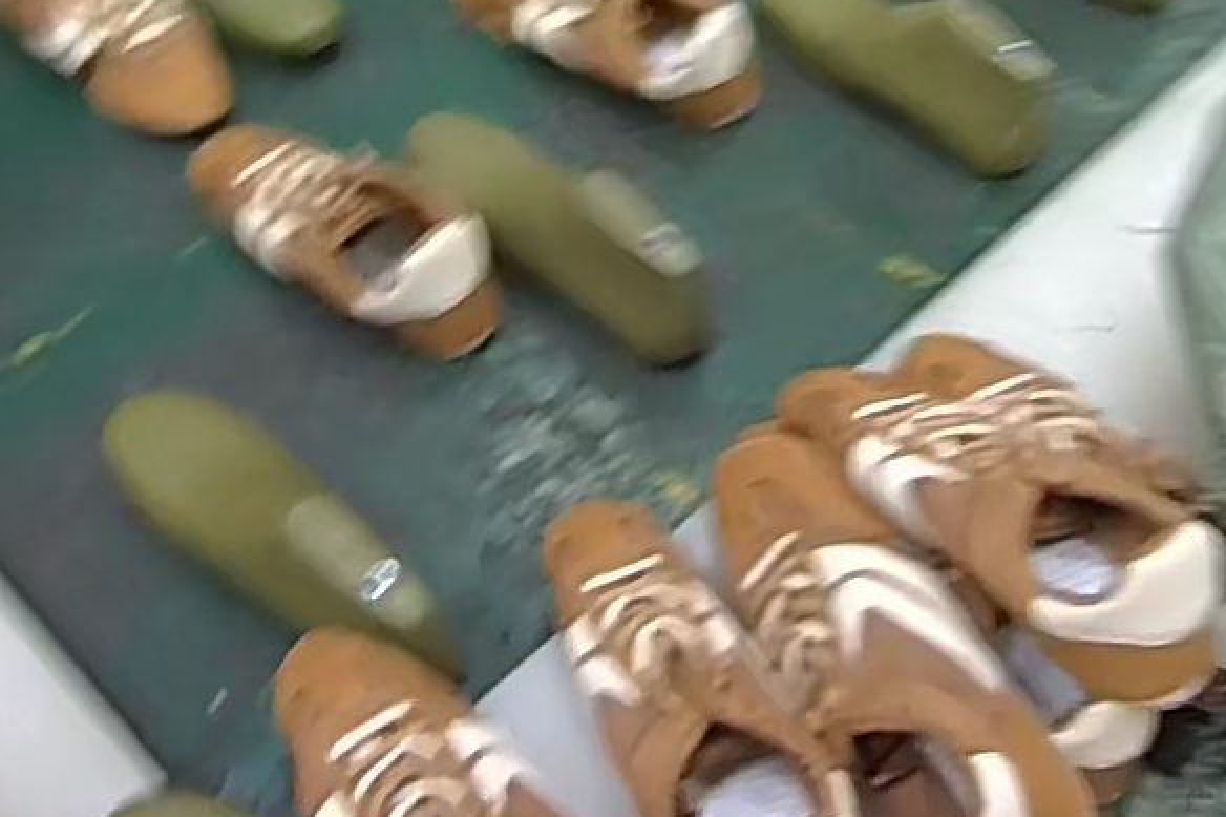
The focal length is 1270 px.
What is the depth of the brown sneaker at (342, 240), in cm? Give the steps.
Edges: (196, 147), (500, 317)
Actual size across the view ≈ 23.8 cm
Apparent size = sqrt((500 - 196)^2 + (317 - 147)^2) = 348 px
Distance from the camera = focal length * actual size / apparent size = 1270 * 23.8 / 348 = 86.9 cm
